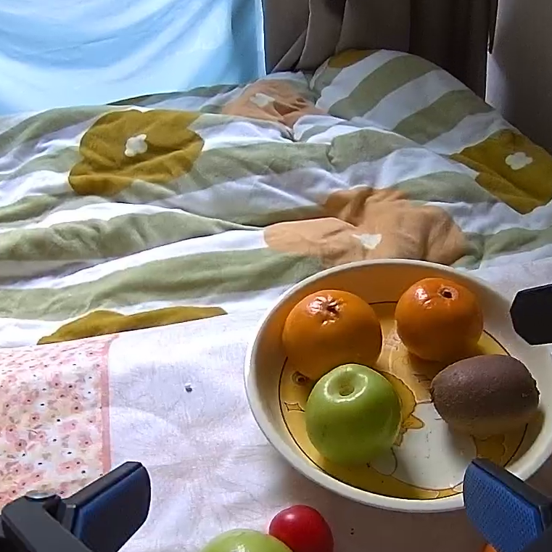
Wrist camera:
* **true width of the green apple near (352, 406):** 5.4 centimeters
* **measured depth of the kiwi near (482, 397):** 30.2 centimeters
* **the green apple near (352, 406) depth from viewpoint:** 28.2 centimeters
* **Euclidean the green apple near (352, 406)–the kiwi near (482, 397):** 8.0 centimeters
